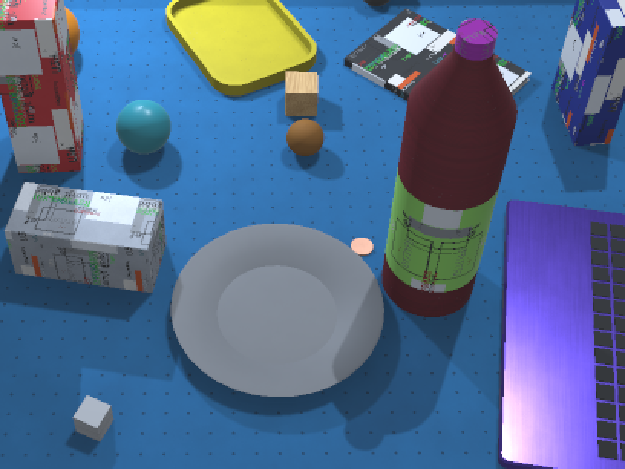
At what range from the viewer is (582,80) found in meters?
1.162

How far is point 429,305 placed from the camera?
3.399 ft

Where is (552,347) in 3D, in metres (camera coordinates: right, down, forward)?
(0.217, 0.102, 1.021)

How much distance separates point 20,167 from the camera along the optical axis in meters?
1.137

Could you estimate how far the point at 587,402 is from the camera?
985mm

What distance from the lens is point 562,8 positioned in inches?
53.19

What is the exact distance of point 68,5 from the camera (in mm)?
1323

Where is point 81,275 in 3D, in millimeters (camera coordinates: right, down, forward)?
(-222, 39, 1046)

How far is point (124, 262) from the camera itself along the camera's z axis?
1.021 meters

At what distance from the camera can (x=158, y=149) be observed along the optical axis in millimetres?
1155

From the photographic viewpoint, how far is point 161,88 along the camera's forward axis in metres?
1.236
